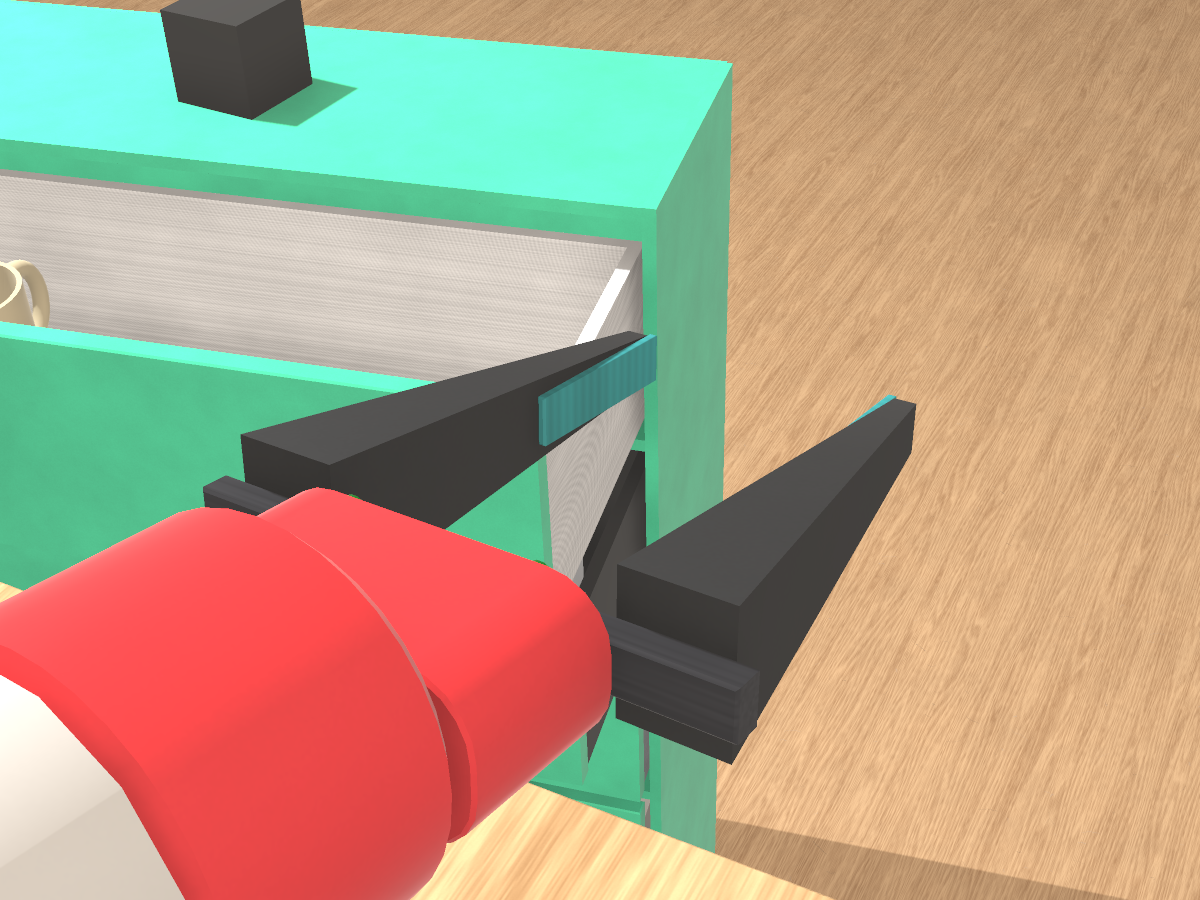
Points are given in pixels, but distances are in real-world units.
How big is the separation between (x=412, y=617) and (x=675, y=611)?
0.036m

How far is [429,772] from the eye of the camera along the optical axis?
18.8cm

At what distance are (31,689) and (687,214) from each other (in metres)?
0.754

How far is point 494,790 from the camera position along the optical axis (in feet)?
0.651

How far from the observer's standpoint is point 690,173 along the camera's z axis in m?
0.887

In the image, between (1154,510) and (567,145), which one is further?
(1154,510)

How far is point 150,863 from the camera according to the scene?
158 millimetres

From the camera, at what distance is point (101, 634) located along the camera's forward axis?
0.171 metres

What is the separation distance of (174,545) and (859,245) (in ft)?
7.065

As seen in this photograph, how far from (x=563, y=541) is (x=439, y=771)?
59.5 cm

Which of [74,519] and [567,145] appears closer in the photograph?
[74,519]

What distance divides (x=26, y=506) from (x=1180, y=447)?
1436 millimetres

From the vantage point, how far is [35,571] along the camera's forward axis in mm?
916

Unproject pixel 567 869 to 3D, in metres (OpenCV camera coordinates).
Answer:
(-0.012, 0.158, 0.603)

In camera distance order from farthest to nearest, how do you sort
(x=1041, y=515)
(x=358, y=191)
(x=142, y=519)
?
(x=1041, y=515)
(x=358, y=191)
(x=142, y=519)

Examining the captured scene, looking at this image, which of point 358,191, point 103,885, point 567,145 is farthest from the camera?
point 358,191

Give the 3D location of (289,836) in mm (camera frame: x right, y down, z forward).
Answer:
(-33, 41, 170)

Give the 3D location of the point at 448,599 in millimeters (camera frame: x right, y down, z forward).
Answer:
(-20, 19, 208)

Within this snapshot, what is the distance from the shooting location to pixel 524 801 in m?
0.630

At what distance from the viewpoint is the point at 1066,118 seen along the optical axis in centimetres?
258.9

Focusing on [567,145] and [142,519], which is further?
[567,145]

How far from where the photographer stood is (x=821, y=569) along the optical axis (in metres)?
0.244

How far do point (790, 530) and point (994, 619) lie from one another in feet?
4.855
